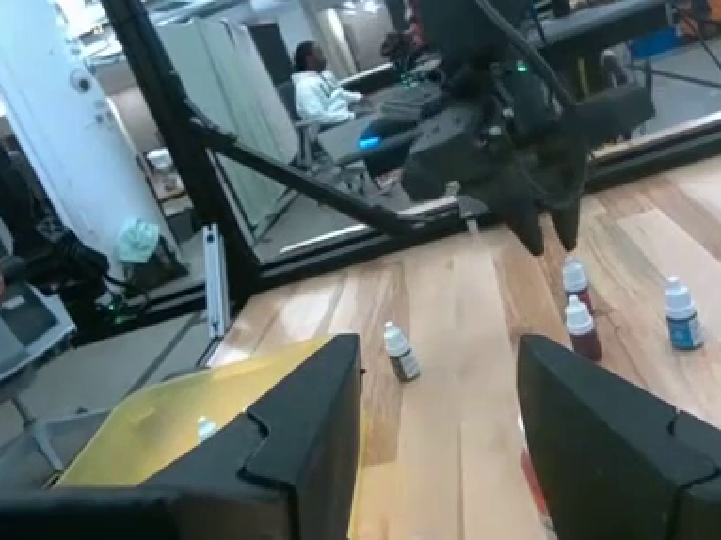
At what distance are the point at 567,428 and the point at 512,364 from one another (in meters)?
0.387

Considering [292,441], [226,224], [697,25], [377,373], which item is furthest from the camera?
[697,25]

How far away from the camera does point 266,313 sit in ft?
2.403

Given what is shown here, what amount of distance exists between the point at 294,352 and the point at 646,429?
42.2 centimetres

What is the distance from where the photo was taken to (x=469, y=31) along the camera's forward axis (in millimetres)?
369

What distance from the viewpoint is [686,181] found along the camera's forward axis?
67.2 cm

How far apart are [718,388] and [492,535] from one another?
0.546 feet

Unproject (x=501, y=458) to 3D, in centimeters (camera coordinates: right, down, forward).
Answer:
(8.5, 11.3, 36.8)

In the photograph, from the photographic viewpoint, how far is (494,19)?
0.353 meters

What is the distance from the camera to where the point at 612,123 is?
373 mm

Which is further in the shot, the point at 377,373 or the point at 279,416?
the point at 377,373

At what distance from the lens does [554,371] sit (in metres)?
0.087

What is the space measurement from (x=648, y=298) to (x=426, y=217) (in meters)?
0.351

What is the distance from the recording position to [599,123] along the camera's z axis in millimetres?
376

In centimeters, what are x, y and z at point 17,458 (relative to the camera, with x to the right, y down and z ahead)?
(-112.0, 61.5, 203.4)

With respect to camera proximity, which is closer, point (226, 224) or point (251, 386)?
point (251, 386)

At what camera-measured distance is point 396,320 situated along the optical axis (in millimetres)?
589

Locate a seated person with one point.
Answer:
(322, 89)
